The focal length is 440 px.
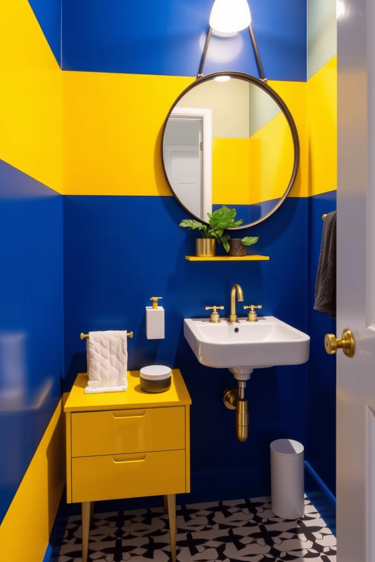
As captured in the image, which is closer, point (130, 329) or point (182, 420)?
point (182, 420)

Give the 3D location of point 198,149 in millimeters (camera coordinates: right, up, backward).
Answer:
(50, 613, -2023)

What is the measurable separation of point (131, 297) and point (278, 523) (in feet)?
3.94

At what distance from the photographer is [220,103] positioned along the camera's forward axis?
6.69ft

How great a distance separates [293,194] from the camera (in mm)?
2137

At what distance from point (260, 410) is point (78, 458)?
0.93 metres

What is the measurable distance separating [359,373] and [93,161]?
1.53 m

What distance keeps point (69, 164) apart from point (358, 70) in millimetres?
1418

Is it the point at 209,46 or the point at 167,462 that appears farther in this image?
the point at 209,46

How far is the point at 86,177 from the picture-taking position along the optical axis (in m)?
1.99

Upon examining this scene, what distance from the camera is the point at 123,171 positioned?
2005 mm

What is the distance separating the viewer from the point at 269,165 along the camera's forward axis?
2091 millimetres

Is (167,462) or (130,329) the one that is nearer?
(167,462)

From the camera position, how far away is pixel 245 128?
2057 mm

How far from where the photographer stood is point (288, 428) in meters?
2.21

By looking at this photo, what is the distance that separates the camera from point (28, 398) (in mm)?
1338

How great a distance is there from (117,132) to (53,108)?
0.32 metres

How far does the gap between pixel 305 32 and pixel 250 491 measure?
2254 millimetres

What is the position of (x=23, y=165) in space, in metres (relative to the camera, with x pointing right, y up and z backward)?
(-0.48, 0.34, -1.27)

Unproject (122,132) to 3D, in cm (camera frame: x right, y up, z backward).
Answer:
(-30, 68, -199)

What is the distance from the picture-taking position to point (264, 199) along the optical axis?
2.09m
